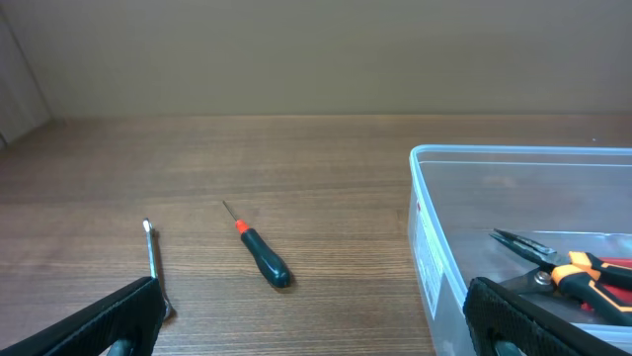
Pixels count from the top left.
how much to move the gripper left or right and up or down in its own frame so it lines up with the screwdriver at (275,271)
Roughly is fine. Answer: 4 centimeters to the left, then 13 centimeters down
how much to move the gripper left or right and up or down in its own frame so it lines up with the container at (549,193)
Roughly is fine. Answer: 23 centimeters to the right, then 8 centimeters down
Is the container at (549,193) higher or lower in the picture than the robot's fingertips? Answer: higher
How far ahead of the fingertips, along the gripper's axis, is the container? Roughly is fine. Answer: 21 centimeters
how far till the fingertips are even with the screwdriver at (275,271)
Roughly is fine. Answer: 15 centimeters
